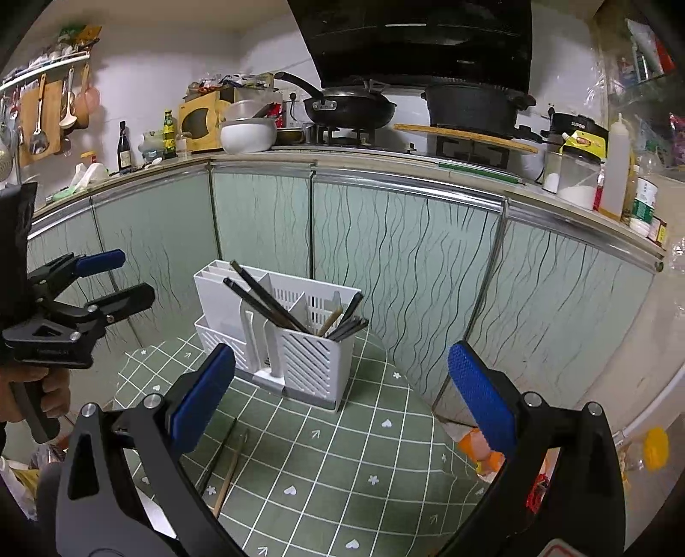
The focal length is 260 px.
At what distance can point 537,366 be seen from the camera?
0.48 m

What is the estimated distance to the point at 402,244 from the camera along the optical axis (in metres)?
0.58

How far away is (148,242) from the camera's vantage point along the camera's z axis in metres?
0.69

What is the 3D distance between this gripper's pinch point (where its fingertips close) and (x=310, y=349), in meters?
0.19

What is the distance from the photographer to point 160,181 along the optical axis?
0.66 m

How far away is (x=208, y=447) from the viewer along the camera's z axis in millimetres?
286

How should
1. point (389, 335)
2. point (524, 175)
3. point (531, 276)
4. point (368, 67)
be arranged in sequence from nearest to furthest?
1. point (531, 276)
2. point (389, 335)
3. point (524, 175)
4. point (368, 67)

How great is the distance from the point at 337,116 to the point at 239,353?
2.394 ft

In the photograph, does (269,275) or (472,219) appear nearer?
(269,275)

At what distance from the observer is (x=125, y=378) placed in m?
0.35

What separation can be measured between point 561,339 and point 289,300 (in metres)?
0.59

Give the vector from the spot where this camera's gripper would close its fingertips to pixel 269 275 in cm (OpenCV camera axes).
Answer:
(-10.4, -3.5, 24.5)

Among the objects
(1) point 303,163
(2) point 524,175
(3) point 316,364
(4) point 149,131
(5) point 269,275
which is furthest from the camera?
(4) point 149,131

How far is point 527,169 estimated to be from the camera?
0.75 meters

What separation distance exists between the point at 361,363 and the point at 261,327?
0.22 metres

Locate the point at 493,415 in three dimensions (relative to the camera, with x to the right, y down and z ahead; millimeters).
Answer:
(52, 48, 68)

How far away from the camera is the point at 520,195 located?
15.61 inches

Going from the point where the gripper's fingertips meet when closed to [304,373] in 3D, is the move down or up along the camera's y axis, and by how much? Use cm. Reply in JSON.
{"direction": "down", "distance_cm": 9.7}

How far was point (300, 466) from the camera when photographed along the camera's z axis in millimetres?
284

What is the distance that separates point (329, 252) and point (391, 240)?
0.18m

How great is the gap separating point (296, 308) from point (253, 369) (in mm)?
127

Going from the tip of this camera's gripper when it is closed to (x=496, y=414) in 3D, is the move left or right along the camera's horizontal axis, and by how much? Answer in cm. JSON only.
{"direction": "right", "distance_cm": 5.1}

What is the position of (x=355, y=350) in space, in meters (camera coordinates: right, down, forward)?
(0.031, 0.147, 0.491)

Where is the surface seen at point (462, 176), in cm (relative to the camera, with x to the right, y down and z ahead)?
(23.8, -19.0, 44.8)

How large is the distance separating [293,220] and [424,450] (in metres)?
0.62

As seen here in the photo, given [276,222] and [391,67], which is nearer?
[276,222]
